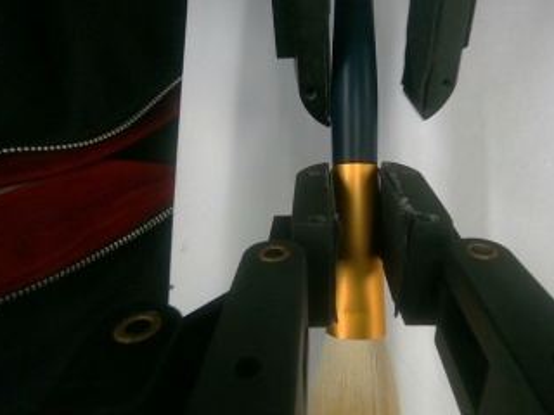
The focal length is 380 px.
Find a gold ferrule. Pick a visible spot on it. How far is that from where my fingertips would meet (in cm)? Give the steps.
Where the fingertips would meet: at (358, 229), depth ≈ 11.2 cm
Gold ferrule: at (357, 324), depth ≈ 8.8 cm
Ahead = object depth - fingertip depth = 8.8 - 11.2 = -2.4 cm
Right of the fingertips ≈ -0.2 cm
Down from the fingertips ≈ 2.1 cm
Total distance = sqrt(ahead^2 + right^2 + down^2) = sqrt((-2.4)^2 + (-0.2)^2 + 2.1^2) = 3.2 cm
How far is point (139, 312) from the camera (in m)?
0.06
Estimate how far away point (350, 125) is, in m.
0.09
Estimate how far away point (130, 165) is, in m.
0.21
